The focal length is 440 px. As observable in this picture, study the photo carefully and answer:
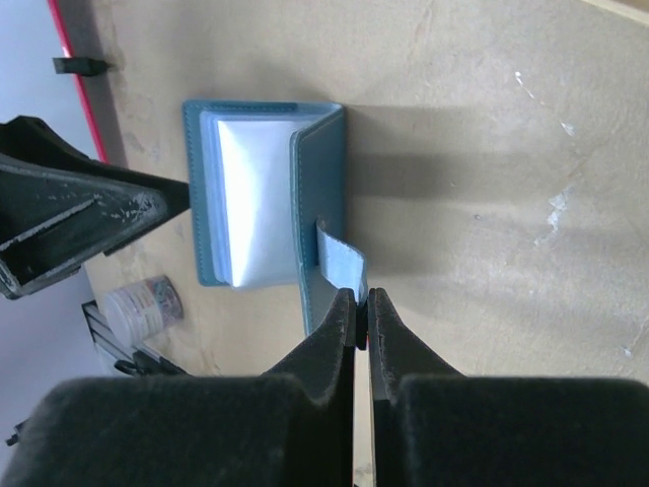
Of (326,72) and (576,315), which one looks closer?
(576,315)

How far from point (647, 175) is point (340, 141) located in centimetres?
13.6

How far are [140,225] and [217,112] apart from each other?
0.072 metres

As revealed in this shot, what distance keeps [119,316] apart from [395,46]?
1.203ft

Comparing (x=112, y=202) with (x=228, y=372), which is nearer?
(x=112, y=202)

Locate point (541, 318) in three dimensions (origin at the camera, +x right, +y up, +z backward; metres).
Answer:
(0.094, -0.032, -0.182)

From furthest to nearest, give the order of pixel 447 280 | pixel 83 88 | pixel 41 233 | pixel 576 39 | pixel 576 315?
pixel 83 88
pixel 41 233
pixel 447 280
pixel 576 315
pixel 576 39

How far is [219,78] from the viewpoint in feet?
0.980

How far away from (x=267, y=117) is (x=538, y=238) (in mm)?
136

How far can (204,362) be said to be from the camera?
1.551 ft

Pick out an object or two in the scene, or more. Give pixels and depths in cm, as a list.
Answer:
- silvery pockets (250, 203): 22.3 cm

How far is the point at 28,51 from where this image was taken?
1.347ft

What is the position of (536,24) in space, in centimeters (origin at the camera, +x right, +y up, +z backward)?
(7.6, 7.8, -15.1)

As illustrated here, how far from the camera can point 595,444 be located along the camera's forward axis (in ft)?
0.094

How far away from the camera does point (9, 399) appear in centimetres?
69.6

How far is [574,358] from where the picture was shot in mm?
177

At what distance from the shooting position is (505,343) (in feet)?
0.654

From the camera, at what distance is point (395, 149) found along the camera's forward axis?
0.697ft
